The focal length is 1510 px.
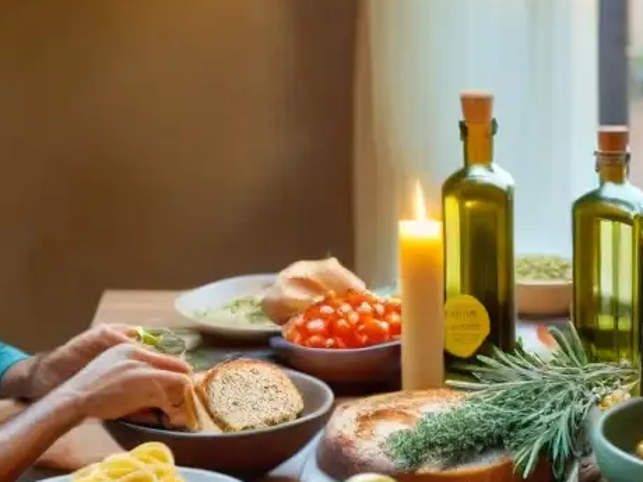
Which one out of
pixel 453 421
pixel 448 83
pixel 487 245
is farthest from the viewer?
pixel 448 83

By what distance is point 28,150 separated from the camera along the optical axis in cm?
368

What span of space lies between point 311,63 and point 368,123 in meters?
0.21

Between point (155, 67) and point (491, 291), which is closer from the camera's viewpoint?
point (491, 291)

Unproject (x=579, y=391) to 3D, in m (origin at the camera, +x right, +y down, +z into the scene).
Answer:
(0.28, 0.16, 1.63)

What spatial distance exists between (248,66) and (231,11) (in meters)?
0.13

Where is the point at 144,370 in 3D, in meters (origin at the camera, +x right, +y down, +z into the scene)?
(-0.19, 0.14, 1.62)

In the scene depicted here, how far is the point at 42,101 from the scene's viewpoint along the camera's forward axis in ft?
12.0

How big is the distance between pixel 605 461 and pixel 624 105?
2346mm

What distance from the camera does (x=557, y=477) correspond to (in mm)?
1514

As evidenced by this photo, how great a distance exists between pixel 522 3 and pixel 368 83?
43 centimetres

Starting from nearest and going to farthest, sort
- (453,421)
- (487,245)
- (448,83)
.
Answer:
(453,421), (487,245), (448,83)

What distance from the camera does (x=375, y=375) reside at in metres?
1.98

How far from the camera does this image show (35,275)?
148 inches

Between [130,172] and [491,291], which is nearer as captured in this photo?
[491,291]

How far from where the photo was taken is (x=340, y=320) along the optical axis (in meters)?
2.04

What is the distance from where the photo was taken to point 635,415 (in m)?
1.49

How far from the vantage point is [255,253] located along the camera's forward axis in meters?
3.73

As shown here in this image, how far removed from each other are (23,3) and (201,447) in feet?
7.35

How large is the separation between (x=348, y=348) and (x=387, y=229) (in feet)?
5.17

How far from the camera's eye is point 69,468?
1654 mm

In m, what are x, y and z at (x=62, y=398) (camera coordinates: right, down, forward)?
(-0.27, 0.17, 1.61)
